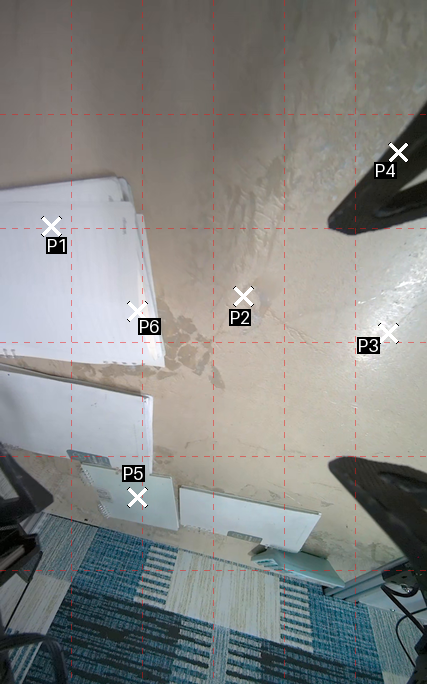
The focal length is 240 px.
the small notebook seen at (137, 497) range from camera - 17.8 inches.
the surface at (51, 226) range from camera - 7.4 inches.
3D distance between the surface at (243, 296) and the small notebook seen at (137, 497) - 17.4 inches.
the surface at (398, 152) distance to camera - 2.5 inches.
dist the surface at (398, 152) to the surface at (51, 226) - 8.3 inches.
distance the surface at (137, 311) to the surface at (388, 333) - 8.1 inches.
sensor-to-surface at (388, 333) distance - 7.9 inches.
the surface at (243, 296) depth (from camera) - 8.0 inches.
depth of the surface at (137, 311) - 8.8 inches.
